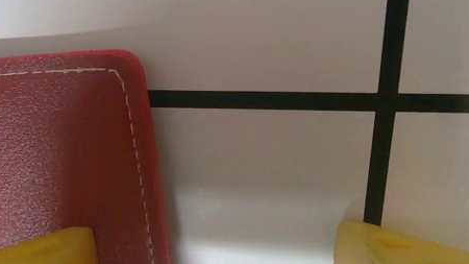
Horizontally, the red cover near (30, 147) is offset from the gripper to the left.
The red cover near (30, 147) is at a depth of 93 mm.
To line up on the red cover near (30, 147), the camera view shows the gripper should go up.
